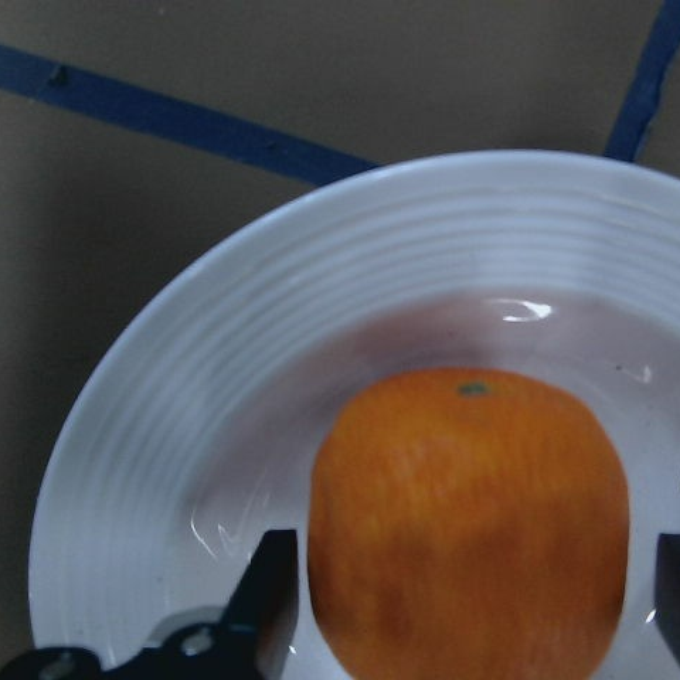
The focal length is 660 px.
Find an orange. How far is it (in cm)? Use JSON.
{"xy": [468, 546], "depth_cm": 12.7}
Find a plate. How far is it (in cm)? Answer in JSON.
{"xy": [601, 276], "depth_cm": 15.3}
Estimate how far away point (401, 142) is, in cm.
17.1
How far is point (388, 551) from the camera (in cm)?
12.7
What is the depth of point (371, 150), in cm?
17.0
